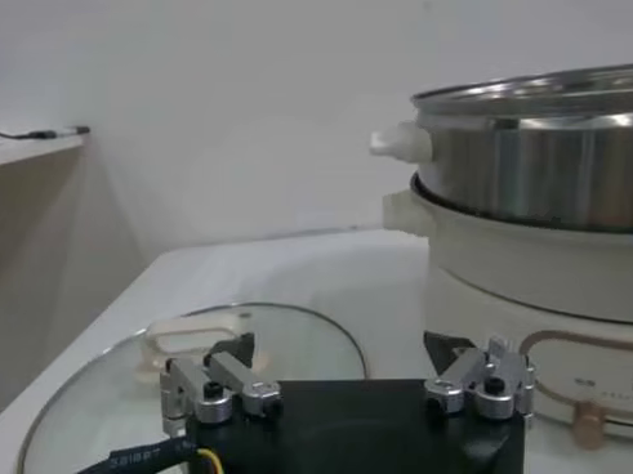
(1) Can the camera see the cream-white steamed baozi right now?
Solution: No
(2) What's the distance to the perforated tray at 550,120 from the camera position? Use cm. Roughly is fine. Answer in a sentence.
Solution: I can't see the perforated tray here.
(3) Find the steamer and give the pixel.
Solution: 574,168
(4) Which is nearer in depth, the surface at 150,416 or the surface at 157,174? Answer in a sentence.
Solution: The surface at 150,416 is closest.
